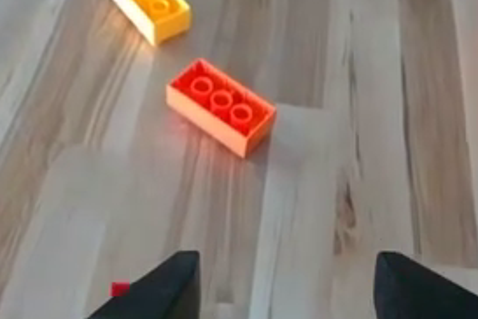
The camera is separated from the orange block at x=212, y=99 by 36 cm.
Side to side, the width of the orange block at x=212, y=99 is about 4 cm.
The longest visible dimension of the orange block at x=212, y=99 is 7 cm.
